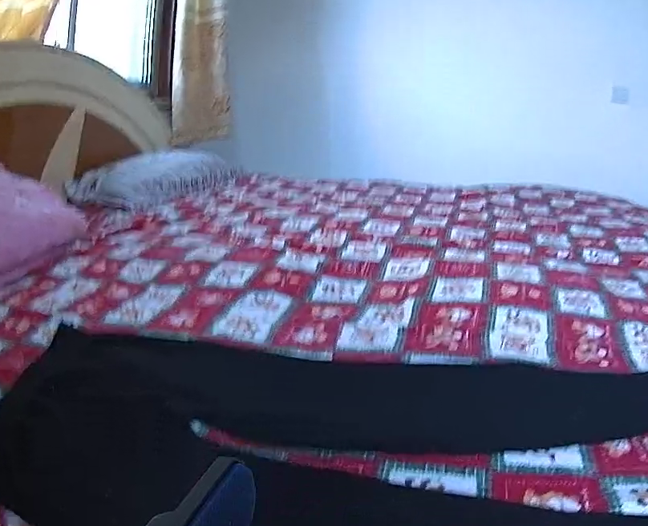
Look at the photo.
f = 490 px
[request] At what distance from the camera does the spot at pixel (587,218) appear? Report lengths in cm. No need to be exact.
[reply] 121cm
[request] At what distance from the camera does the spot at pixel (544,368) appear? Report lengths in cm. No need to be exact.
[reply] 52cm
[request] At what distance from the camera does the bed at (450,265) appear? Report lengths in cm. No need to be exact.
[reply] 83cm
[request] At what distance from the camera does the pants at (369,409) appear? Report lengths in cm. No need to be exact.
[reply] 47cm
